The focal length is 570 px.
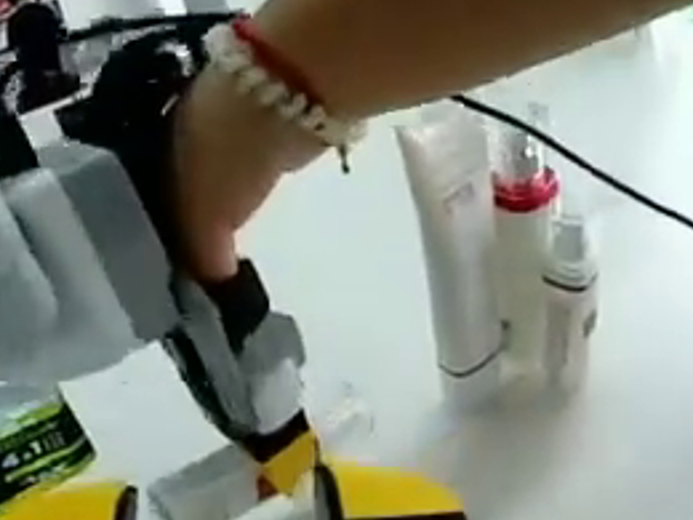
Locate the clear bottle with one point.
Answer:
(203,497)

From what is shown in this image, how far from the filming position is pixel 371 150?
0.761m

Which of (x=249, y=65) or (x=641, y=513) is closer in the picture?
(x=249, y=65)

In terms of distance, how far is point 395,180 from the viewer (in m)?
0.657

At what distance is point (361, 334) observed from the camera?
426 mm

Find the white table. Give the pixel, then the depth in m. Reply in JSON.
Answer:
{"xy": [609, 478], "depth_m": 0.271}

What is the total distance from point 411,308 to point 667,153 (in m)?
0.380

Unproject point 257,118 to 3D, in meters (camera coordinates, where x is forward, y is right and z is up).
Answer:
(0.165, -0.026, 0.043)

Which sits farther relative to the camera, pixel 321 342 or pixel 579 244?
pixel 321 342

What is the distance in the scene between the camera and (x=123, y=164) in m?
0.163

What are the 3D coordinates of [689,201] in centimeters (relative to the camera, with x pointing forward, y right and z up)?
(47.7, 34.2, 4.7)

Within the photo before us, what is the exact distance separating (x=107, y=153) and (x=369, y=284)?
0.343 meters

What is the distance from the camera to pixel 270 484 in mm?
249

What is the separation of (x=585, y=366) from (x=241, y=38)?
0.279 meters

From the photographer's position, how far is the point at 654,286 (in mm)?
393

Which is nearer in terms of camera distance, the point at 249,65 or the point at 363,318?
the point at 249,65

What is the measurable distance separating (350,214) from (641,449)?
0.397 m

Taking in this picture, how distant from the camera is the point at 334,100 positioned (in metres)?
0.170

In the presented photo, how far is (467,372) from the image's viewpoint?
1.056ft
